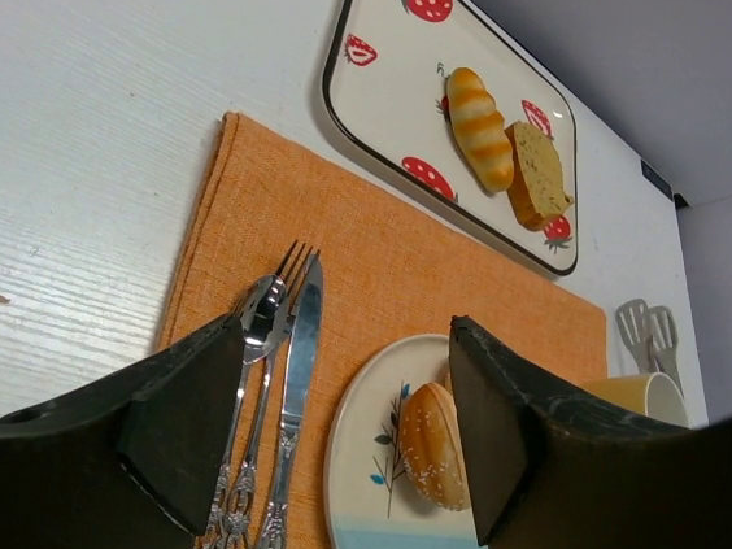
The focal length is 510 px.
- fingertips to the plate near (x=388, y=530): 244 millimeters
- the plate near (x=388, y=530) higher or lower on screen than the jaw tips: lower
